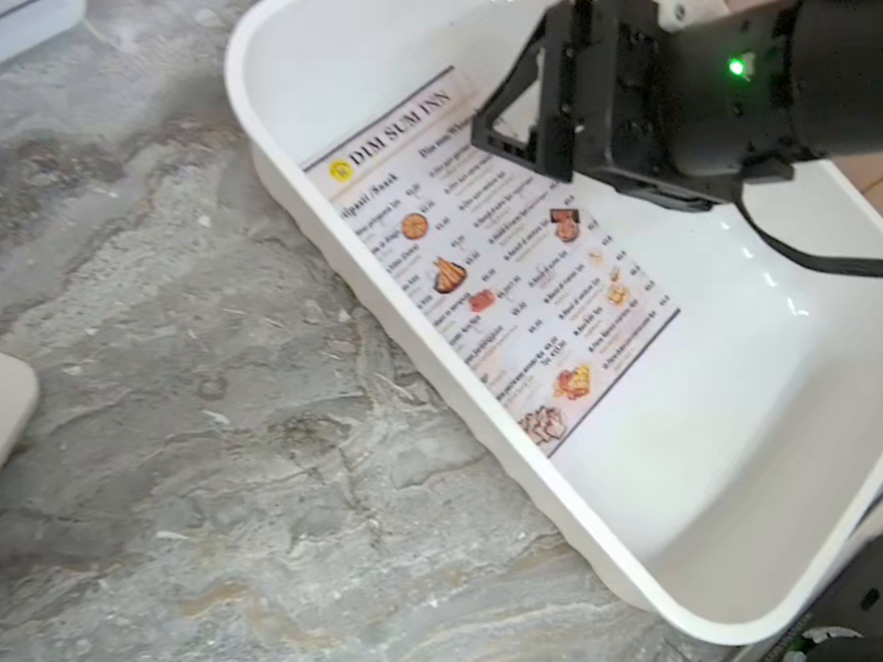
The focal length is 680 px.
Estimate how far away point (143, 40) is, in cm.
37.0
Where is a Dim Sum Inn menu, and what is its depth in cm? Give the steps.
Position in the image: (519, 276)
Opposite edges: (383, 116), (615, 385)
Size in pixels = √((615 − 383)² + (385 − 116)²) = 355 px
True size ≈ 19.4 cm
Distance from the camera = focal length × true size / size in pixels = 680 × 19.4 / 355 = 37.2 cm
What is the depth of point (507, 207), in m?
0.39
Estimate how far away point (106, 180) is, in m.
0.34
